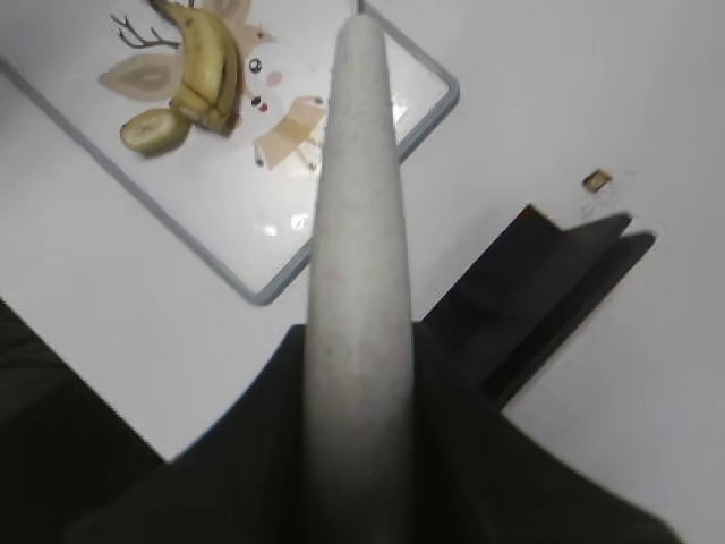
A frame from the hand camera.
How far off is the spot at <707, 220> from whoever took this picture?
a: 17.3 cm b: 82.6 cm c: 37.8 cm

c: 37.8 cm

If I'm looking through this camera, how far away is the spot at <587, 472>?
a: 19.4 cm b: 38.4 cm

b: 38.4 cm

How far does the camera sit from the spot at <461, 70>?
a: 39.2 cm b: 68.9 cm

a: 39.2 cm

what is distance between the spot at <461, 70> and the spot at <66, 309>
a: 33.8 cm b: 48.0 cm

a: 33.8 cm

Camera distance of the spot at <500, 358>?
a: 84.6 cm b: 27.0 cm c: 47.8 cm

b: 27.0 cm

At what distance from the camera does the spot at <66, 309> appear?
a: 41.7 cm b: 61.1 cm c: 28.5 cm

a: 41.7 cm

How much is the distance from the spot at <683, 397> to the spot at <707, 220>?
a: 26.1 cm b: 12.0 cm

b: 12.0 cm

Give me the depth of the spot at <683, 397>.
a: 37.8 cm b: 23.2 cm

a: 37.8 cm

